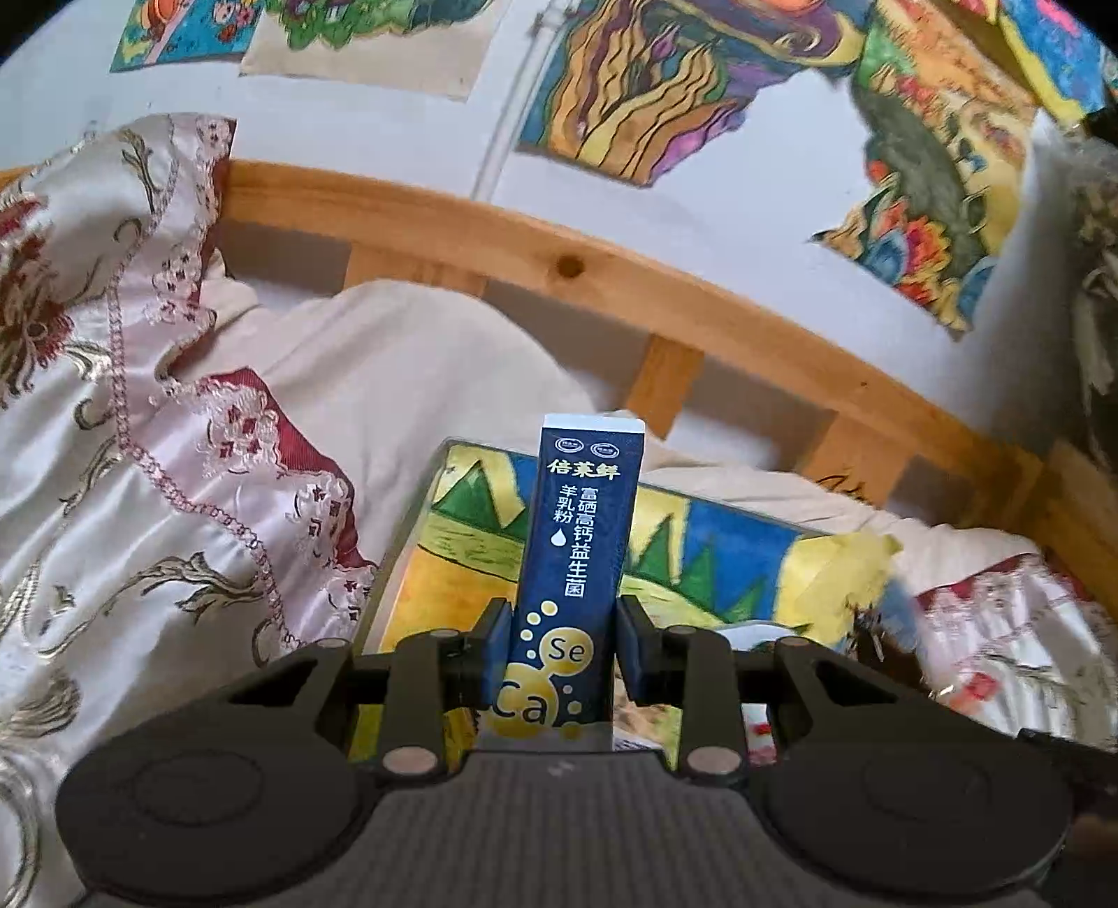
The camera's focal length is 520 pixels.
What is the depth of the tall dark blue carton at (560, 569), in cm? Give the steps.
Physical size ≈ 2.8 cm
Edges: (522, 564), (621, 577)
Size in the image = √((621 - 522)² + (577 - 564)²) = 100 px
Distance = focal length × physical size / size in the image = 520 × 2.8 / 100 = 14.6 cm
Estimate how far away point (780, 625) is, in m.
0.30
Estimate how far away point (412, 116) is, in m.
0.36
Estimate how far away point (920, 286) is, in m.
0.43
